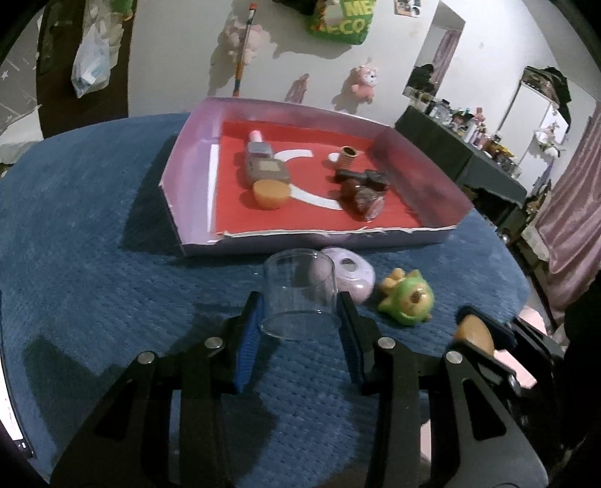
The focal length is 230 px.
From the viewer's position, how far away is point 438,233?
0.230 m

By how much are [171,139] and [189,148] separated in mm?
119

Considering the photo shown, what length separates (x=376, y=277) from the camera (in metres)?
0.203

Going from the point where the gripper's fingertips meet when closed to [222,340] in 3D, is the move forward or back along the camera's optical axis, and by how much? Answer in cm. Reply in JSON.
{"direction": "back", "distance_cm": 5.3}

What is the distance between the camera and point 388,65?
1.090 meters

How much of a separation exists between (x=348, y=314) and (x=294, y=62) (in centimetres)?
140.0

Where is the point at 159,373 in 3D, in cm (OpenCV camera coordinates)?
(-4.9, 4.7, 6.0)

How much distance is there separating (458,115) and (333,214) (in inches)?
71.00

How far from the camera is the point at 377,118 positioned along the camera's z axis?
1398 mm

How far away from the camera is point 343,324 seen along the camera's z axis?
99 mm

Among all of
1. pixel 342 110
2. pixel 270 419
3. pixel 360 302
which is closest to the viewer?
pixel 270 419

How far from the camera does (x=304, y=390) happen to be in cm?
12.4

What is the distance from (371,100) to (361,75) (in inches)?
7.35

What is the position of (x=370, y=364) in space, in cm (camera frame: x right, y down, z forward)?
(2.5, 4.3, 6.9)

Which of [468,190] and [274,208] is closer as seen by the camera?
[274,208]

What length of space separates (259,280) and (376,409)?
5.13 inches

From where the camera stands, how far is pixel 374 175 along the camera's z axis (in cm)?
30.0

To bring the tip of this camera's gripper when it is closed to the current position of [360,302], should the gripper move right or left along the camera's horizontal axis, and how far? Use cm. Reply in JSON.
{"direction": "right", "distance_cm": 4.8}

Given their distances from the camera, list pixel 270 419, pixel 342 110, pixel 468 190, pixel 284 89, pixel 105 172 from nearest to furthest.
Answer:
pixel 270 419, pixel 105 172, pixel 284 89, pixel 342 110, pixel 468 190

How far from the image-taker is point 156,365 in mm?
61

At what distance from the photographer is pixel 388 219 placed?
0.268 meters

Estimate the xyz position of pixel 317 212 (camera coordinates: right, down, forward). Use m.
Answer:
(0.020, -0.029, 0.243)

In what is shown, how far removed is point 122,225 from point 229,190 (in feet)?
0.382

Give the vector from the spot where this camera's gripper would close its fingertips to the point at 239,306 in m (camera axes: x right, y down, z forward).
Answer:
(-0.041, 0.012, 0.024)

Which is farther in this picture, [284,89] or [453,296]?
[284,89]

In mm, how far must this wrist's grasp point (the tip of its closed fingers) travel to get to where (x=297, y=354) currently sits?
43
